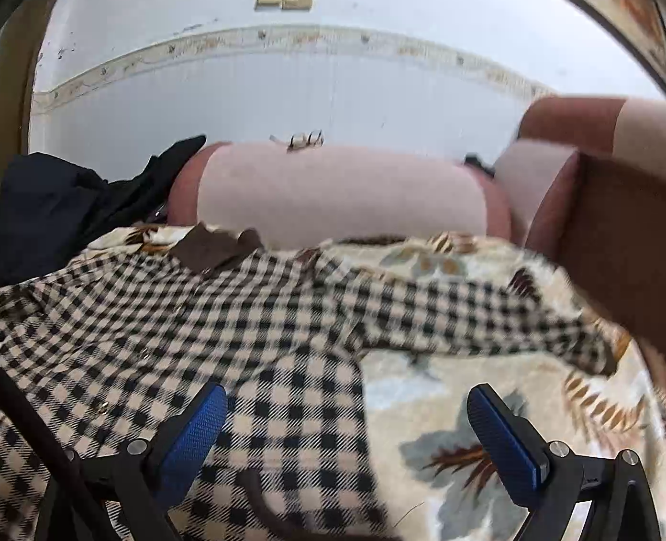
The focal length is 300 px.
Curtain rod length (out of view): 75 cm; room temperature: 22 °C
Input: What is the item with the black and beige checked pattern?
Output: A long-sleeved shirt
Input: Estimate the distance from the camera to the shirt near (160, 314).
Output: 316 mm
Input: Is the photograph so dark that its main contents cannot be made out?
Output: No, the lighting is sufficient to make out the main contents clearly.
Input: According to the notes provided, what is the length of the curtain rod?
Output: 75 cm
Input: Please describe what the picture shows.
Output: A checked long-sleeved shirt lies spread on a leaf-patterned cover in front of pink and reddish-brown cushions, with two gripper fingers in the foreground.
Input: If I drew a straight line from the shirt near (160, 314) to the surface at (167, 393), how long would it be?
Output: 138 mm
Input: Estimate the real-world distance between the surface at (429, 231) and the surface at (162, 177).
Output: 611 mm
